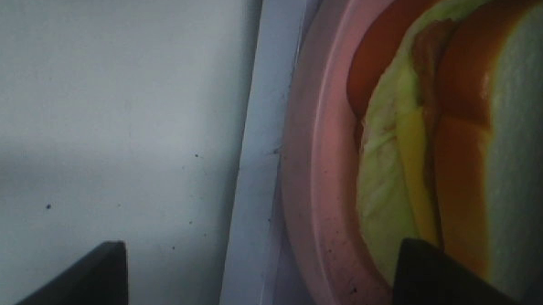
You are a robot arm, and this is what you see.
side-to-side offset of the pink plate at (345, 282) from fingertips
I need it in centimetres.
Maybe 3.7 centimeters right.
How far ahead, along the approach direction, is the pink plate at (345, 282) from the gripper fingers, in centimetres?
Still 6.3 centimeters.
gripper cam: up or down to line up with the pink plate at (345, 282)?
Down, in its own frame.
